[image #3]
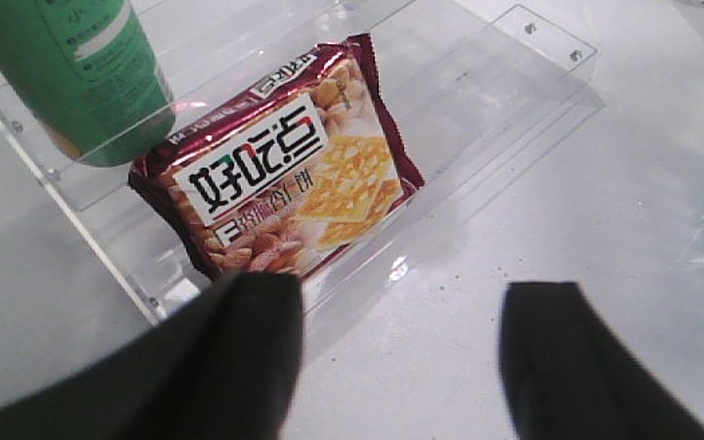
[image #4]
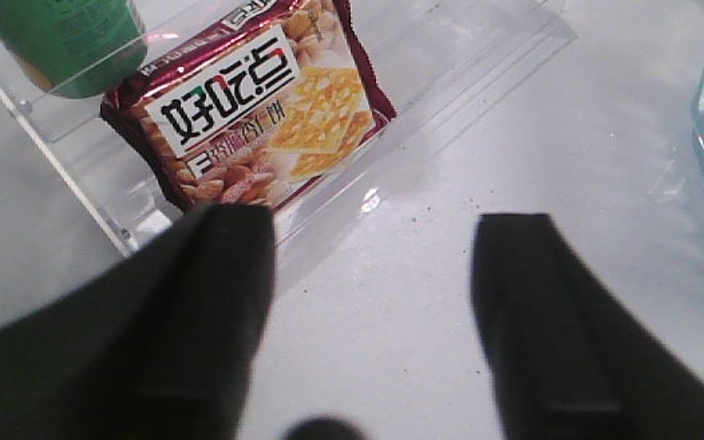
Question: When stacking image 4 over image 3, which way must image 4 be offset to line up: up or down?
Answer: down

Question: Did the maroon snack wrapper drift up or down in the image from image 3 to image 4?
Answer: up

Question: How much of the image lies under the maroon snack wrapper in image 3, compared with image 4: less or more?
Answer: less

